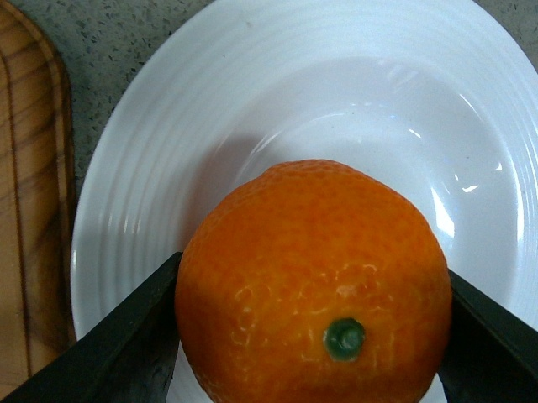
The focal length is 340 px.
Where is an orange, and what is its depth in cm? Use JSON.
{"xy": [313, 247], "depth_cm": 6.6}
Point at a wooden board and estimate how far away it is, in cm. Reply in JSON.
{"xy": [36, 144], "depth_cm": 10.9}
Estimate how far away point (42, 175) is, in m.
0.110
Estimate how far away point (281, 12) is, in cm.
11.1
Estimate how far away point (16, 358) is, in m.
0.108
